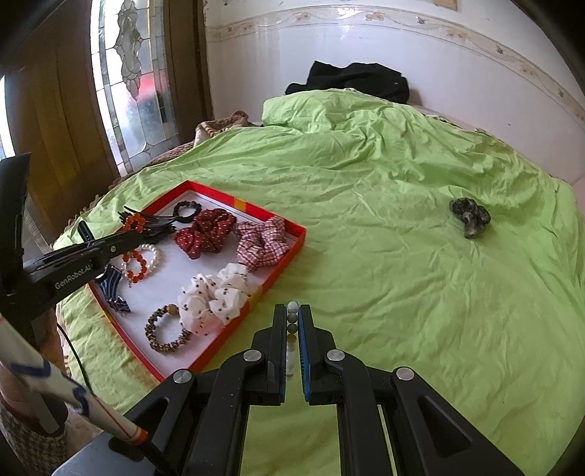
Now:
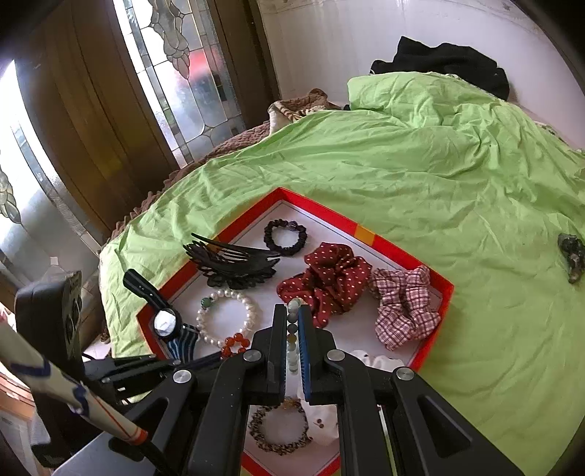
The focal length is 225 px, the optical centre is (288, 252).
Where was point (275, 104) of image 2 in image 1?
[202, 124]
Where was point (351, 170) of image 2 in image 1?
[246, 169]
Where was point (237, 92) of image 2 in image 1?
[176, 113]
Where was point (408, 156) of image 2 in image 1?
[295, 156]
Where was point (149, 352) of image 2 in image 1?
[87, 295]
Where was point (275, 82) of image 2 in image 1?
[210, 106]
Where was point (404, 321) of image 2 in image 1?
[256, 248]
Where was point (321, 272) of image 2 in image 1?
[202, 223]
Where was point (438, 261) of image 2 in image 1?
[304, 221]
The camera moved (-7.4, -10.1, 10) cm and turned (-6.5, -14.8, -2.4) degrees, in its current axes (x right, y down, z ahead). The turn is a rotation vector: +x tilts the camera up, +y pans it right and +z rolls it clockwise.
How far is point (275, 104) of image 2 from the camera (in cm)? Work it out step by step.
In image 1: (202, 124)
Lens distortion: too large to triangulate
Depth by eye ≈ 54.1 cm
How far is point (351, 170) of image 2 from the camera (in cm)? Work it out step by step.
In image 1: (246, 169)
Lens distortion: too large to triangulate
Depth by eye ≈ 37.6 cm
